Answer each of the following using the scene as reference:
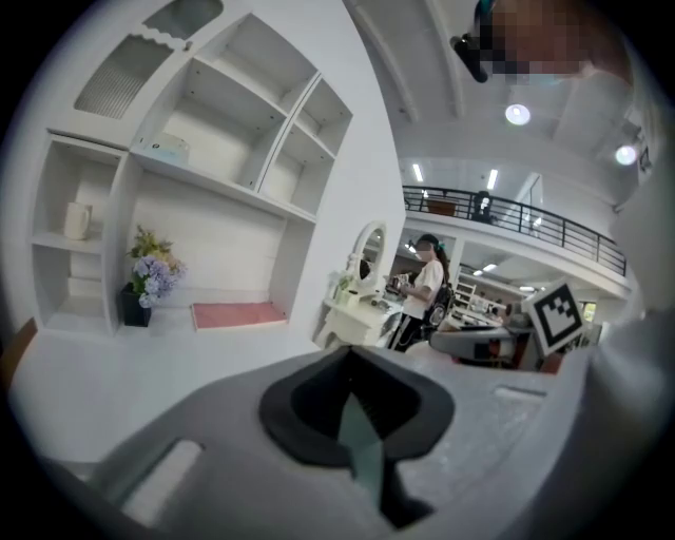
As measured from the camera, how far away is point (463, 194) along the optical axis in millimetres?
3112

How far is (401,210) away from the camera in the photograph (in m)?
2.141

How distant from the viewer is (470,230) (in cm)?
291.0

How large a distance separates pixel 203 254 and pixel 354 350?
30.83 inches

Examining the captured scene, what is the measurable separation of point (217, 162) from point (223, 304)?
642 millimetres

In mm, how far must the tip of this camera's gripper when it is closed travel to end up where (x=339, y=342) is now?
1306

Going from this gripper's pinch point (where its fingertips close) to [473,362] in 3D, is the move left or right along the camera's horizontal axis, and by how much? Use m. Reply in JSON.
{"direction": "right", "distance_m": 0.151}

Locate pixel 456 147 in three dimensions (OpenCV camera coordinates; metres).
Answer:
(2.517, -2.664, 2.506)

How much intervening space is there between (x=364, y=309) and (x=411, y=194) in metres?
3.684

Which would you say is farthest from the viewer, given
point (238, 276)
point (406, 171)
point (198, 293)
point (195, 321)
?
point (406, 171)

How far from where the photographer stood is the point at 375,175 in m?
1.402

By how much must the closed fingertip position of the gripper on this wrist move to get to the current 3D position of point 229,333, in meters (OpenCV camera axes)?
(-0.437, 0.198, 0.405)

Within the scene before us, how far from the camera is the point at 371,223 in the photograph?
1516 mm

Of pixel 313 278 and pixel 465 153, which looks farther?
pixel 465 153

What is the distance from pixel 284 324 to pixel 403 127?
4.400 m

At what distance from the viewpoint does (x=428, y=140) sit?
107.80 inches

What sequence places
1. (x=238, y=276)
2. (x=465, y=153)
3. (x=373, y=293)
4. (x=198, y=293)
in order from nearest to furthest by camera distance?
(x=198, y=293)
(x=238, y=276)
(x=373, y=293)
(x=465, y=153)

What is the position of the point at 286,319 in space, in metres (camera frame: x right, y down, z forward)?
(-0.275, 0.255, 0.761)

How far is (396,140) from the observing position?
3043mm

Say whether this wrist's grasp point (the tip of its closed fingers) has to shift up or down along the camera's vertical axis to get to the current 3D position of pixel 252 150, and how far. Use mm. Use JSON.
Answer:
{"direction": "up", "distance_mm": 595}

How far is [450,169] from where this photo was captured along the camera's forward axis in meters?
2.998

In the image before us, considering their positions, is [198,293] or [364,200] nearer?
[198,293]

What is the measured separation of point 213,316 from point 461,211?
4.512 metres

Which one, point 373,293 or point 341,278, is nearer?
point 341,278

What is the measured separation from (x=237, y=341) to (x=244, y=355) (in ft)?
0.259

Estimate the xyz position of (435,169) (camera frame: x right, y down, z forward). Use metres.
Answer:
(2.319, -2.457, 3.209)

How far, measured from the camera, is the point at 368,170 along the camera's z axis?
1.288 meters
